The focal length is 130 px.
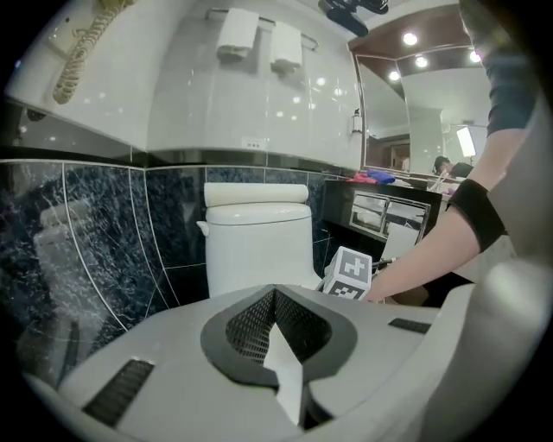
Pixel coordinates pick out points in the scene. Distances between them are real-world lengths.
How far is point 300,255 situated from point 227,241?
253 mm

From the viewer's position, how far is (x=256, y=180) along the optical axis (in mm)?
516

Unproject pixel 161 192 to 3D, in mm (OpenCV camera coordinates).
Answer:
(-399, -94, 374)

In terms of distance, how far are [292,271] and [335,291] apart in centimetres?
27.3

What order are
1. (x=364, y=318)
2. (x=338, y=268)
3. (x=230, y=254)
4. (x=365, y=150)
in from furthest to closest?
(x=365, y=150), (x=230, y=254), (x=338, y=268), (x=364, y=318)

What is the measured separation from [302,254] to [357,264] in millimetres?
278

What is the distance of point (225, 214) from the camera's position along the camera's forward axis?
0.342 m

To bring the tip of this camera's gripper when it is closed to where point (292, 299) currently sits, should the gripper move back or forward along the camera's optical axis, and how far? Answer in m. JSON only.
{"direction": "back", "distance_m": 0.029}

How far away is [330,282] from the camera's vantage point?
181 millimetres

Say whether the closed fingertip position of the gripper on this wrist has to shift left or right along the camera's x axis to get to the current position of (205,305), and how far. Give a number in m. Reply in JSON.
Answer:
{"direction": "left", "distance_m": 0.053}

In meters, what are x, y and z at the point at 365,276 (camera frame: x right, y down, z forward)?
(0.142, 0.090, 0.167)

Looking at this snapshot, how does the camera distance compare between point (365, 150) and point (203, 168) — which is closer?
point (203, 168)

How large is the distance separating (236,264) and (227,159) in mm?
370

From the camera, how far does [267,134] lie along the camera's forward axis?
1.573ft

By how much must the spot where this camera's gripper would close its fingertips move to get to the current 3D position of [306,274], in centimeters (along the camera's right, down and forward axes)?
(12.2, 17.3, 38.1)

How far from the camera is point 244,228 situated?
0.343 m

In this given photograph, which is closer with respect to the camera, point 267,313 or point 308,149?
point 267,313

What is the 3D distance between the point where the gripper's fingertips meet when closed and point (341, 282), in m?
0.119

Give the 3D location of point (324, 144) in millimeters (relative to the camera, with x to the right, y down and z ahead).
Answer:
(265, -390, 608)

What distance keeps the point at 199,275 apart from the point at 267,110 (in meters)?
0.776

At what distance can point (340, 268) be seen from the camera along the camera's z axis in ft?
0.606

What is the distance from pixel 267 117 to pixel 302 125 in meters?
0.179

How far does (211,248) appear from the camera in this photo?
0.359 meters

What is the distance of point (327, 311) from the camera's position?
6.3 centimetres

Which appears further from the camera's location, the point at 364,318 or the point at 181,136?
the point at 181,136

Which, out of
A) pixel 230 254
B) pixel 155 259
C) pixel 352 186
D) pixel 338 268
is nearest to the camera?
pixel 338 268

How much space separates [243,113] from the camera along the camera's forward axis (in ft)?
1.363
